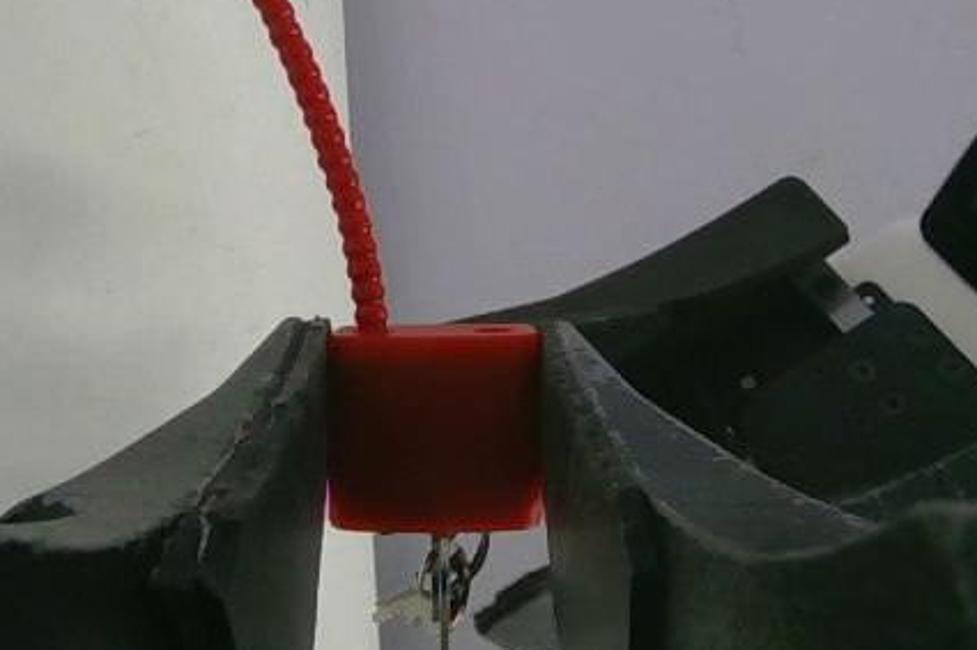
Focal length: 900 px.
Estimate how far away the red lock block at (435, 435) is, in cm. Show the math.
True size ≈ 3.2 cm
Endpoints: (435, 327), (435, 534)
Apparent size = 534 - 327 = 207 px
Distance = focal length * true size / apparent size = 900 * 3.2 / 207 = 13.9 cm
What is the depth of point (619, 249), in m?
0.663
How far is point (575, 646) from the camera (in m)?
0.102
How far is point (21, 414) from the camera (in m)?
0.302
